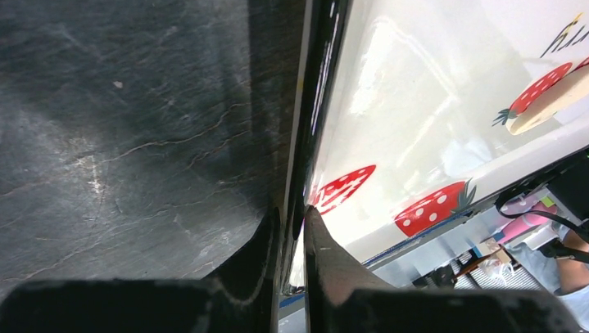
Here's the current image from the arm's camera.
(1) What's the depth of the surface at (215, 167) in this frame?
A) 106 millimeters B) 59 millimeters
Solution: A
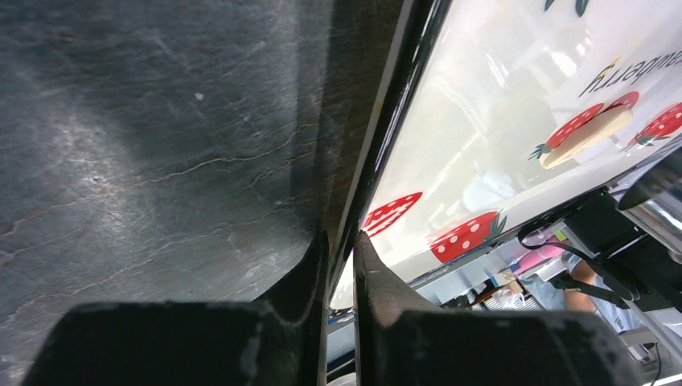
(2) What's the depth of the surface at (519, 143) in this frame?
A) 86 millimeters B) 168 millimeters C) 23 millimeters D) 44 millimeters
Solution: B
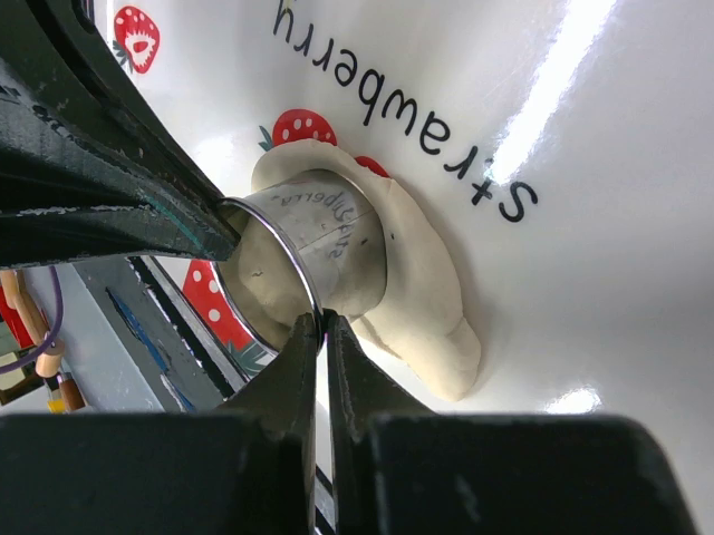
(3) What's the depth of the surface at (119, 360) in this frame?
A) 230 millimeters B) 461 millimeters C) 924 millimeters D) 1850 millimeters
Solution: B
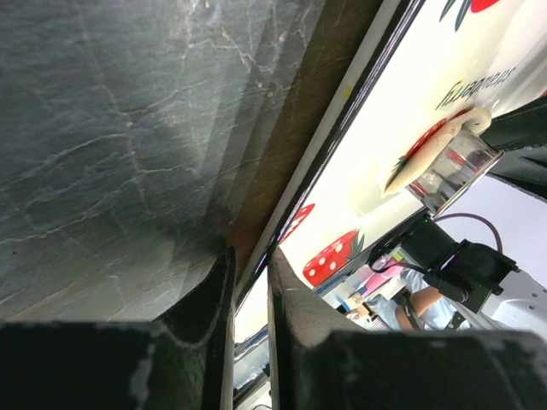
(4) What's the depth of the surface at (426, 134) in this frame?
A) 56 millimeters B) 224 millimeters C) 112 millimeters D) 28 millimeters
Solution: B
